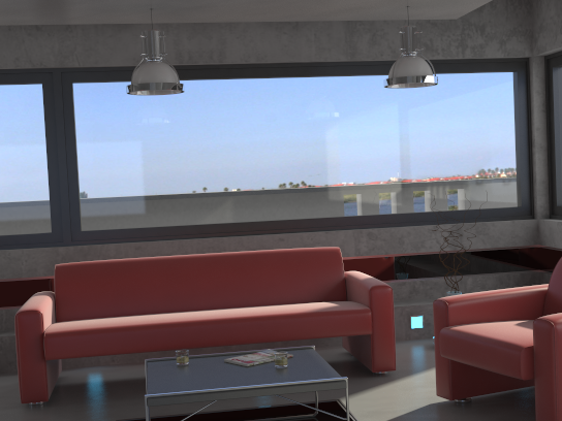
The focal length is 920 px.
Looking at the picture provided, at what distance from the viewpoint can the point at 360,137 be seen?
27.1ft

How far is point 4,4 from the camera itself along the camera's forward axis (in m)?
5.93

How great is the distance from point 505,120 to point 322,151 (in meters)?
1.76

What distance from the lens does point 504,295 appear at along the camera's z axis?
574 cm

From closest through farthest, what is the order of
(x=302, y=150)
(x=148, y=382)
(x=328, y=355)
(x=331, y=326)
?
(x=148, y=382), (x=331, y=326), (x=328, y=355), (x=302, y=150)

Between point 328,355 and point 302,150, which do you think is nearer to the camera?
point 328,355

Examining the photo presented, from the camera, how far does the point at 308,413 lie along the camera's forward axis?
5.66 meters

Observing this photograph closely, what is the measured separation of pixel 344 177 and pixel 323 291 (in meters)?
1.43

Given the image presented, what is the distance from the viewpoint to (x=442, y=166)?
329 inches

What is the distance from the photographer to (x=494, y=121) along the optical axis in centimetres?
843

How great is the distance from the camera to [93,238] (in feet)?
25.9

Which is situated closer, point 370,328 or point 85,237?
point 370,328

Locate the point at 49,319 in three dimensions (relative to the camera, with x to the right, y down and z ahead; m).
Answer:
(-1.62, 0.77, 6.50)

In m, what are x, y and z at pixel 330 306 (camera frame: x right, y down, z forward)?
(0.35, 0.69, 6.55)

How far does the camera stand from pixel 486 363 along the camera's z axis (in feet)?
16.6

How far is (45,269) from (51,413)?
196 centimetres

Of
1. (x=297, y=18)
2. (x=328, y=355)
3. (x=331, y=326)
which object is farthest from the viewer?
(x=328, y=355)

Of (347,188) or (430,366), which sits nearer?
(430,366)

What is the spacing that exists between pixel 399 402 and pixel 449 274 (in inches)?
106

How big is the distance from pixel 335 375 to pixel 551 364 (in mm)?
1125

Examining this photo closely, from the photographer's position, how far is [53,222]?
7838 mm

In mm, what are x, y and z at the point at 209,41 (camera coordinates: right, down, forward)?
(-609, -1440, 7886)

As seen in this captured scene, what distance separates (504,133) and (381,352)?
2.93 metres
